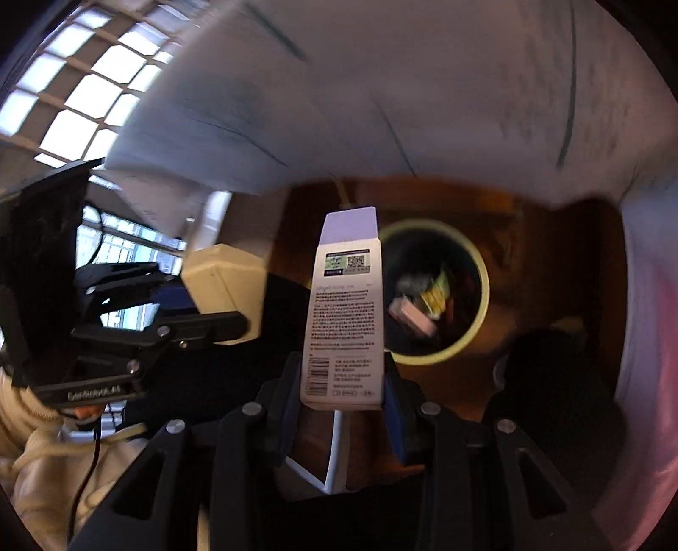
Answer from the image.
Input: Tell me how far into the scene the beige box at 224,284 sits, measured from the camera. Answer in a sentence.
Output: It's 12.9 cm away.
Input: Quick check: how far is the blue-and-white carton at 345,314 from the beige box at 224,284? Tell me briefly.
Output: Approximately 6.7 cm.
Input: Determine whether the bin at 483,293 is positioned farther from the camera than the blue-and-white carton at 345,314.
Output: Yes.
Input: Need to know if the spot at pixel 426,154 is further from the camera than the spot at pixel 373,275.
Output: Yes.
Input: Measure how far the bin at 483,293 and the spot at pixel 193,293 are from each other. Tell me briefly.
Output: Around 36.8 cm, point to point.
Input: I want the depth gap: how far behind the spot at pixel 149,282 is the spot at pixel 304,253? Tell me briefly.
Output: Roughly 67.9 cm farther from the camera.
